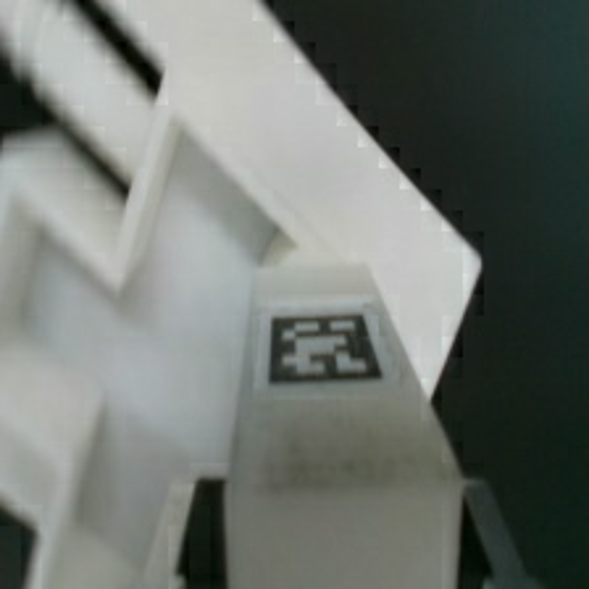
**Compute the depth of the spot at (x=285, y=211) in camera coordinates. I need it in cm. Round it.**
12 centimeters

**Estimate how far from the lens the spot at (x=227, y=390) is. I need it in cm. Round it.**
15 centimeters

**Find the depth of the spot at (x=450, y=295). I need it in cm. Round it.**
13 centimeters

